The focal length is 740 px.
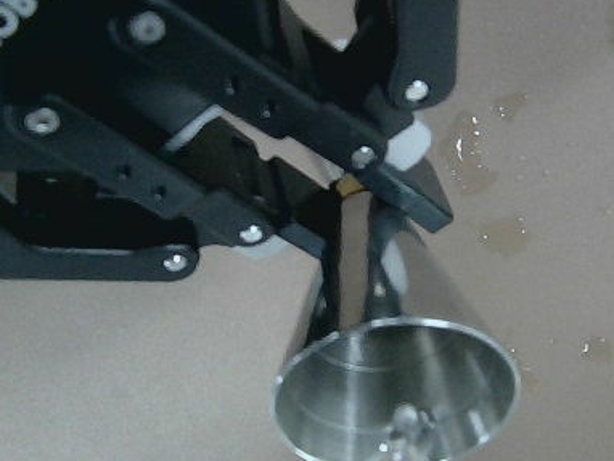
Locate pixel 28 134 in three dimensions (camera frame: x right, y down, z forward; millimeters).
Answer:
(-45, -16, 121)

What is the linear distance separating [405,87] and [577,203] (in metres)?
0.19

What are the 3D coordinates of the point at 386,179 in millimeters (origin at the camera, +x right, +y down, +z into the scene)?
(17, -11, 159)

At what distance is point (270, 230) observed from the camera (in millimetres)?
160

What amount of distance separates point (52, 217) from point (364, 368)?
0.07 metres

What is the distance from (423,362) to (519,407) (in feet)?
0.65

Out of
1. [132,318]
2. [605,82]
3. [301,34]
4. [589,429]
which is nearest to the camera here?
[301,34]

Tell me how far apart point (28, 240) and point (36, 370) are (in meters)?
0.26

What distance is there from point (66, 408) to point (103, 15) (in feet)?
1.03

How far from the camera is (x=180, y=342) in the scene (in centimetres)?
35.8

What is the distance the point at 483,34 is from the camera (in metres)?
0.28

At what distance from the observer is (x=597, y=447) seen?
33.5 cm

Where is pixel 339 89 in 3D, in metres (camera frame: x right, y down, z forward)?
(0.006, -0.027, 0.140)

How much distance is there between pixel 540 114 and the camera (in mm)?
291

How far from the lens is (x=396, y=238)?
0.16m

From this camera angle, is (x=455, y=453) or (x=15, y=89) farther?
(x=455, y=453)

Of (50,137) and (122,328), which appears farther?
(122,328)

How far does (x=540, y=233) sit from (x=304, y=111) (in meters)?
0.20

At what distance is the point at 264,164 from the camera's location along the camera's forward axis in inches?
6.66

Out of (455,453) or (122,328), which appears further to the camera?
(122,328)

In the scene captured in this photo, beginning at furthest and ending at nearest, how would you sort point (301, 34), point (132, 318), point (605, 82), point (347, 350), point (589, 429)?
point (132, 318)
point (589, 429)
point (605, 82)
point (347, 350)
point (301, 34)

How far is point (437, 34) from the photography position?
0.12 m

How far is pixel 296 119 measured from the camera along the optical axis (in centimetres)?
13.2
